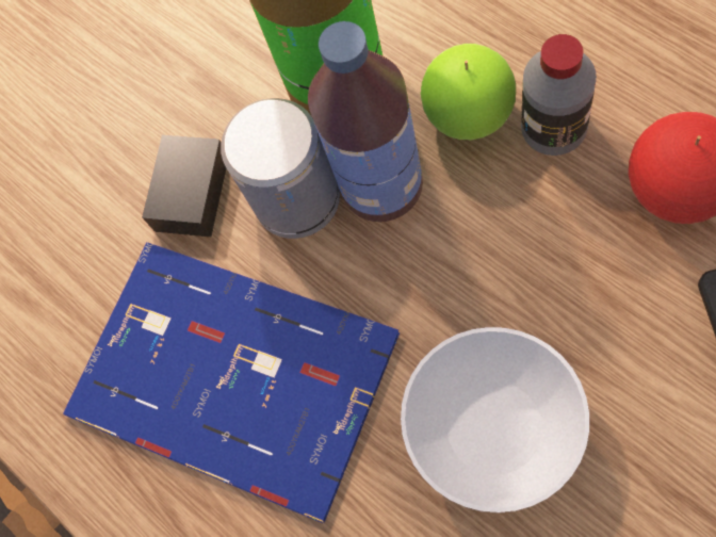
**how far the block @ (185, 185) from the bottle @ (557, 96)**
About 30.8 cm.

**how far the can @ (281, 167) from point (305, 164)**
About 1.7 cm.

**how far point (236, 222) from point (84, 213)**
About 13.9 cm.

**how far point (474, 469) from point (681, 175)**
About 26.0 cm.

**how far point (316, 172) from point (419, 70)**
About 17.4 cm.

